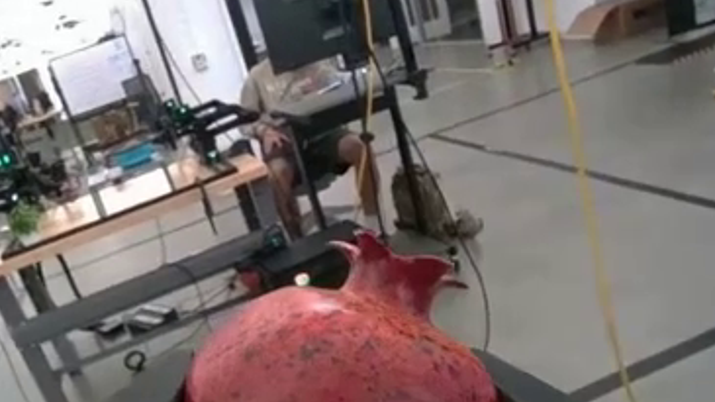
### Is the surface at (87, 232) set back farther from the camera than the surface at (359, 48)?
No.

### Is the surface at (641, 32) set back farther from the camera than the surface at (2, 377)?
Yes.

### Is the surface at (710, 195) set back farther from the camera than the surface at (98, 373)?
Yes.

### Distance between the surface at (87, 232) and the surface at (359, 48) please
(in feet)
4.7 ft.

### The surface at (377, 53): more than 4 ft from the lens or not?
Yes.

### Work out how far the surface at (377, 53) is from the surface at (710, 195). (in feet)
6.0 ft.

